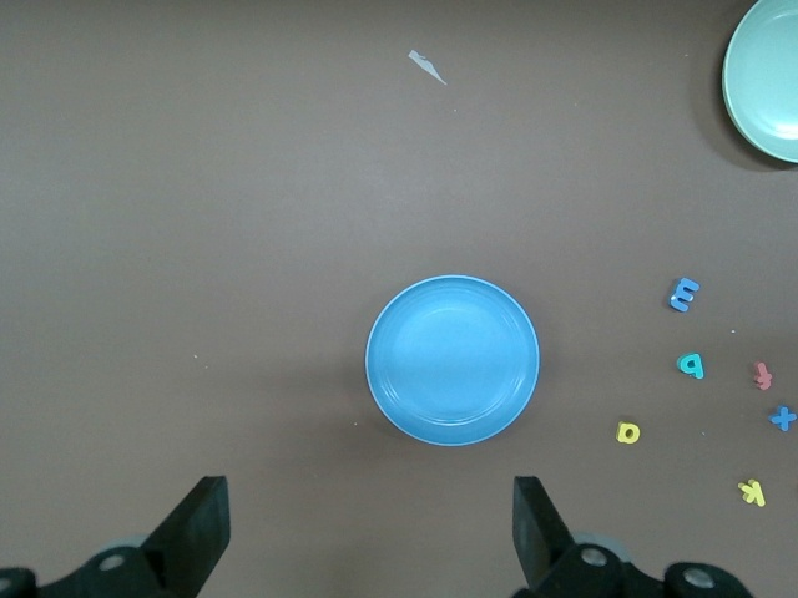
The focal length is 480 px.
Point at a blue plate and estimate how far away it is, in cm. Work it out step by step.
Pixel: (453, 355)
Edge pixels: (365, 360), (539, 360)
Size in pixels = 539 - 365 = 174 px
True size: about 19.7 cm
Distance = focal length * true size / size in pixels = 480 * 19.7 / 174 = 54.3 cm
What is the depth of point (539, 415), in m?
0.580
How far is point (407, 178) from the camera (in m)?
0.553
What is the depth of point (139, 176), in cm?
55.0
